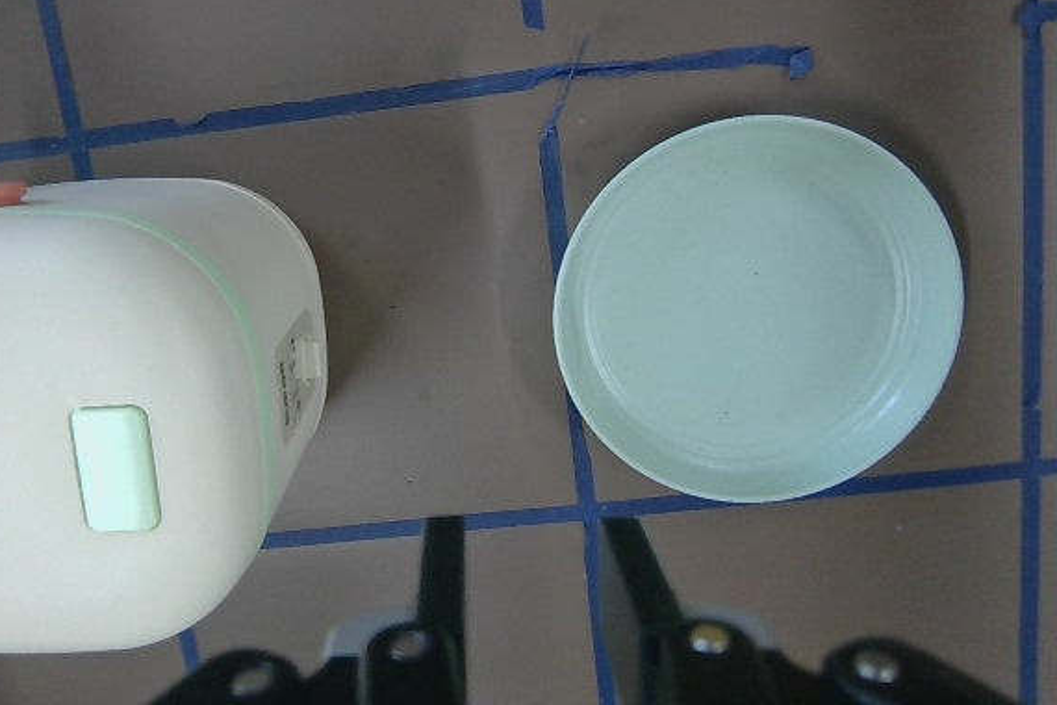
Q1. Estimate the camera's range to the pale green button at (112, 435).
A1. Its depth is about 28.2 centimetres.

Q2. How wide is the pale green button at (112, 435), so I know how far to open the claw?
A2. My estimate is 2.5 centimetres.

